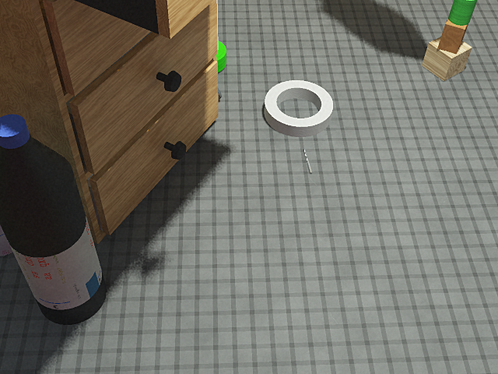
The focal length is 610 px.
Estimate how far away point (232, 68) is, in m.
1.118
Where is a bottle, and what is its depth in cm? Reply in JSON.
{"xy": [47, 226], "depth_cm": 63.0}
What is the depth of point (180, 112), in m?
0.893
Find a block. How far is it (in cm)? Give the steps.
Location: (452, 37)
Opposite edges: (442, 32), (462, 39)
Size in pixels = √((462 - 442)² + (39 - 32)²) = 21 px
True size ≈ 3.5 cm
Distance from the camera = focal length × true size / size in pixels = 610 × 3.5 / 21 = 101.7 cm
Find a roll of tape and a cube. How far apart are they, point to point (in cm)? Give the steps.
Roll of tape: at (294, 123), depth ≈ 99.7 cm
Cube: at (445, 60), depth ≈ 108.5 cm
Gap across the image ≈ 29.9 cm
Depth gap = 108.5 - 99.7 = 8.8 cm
Straight-line distance = √(gap across the image² + depth gap²) = √(29.9² + 8.8²) = 31.2 cm
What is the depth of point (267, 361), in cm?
76.0
